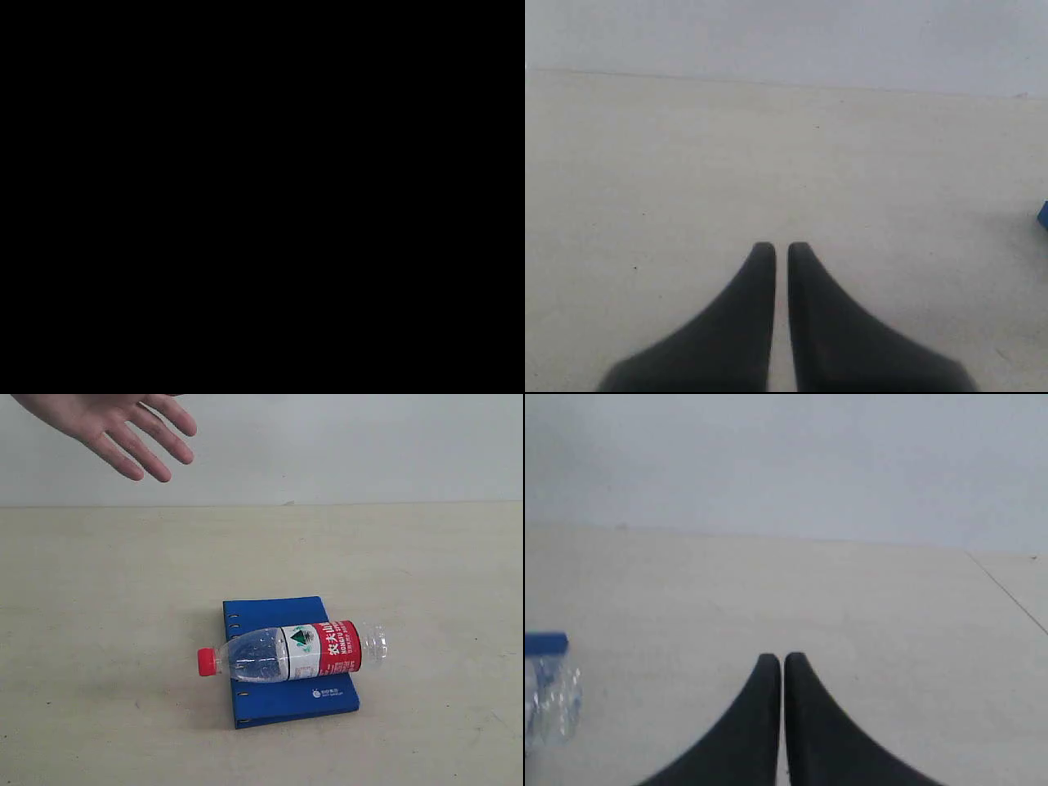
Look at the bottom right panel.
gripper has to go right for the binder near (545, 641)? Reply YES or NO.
NO.
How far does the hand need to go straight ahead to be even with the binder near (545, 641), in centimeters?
About 26 centimeters.
